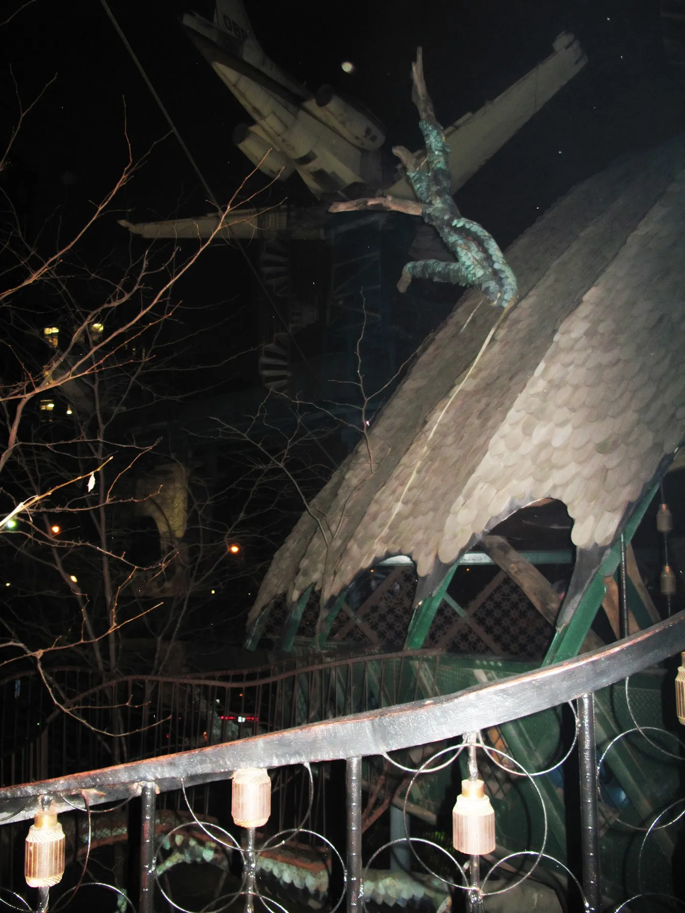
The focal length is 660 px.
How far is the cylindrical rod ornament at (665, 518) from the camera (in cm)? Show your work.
Endpoints: (663, 503), (664, 533)
True size: about 36.6 cm
Size in pixels = sqrt((664 - 663)^2 + (533 - 503)^2) = 30 px
Distance from the camera = focal length * true size / size in pixels = 660 * 36.6 / 30 = 805.2 cm
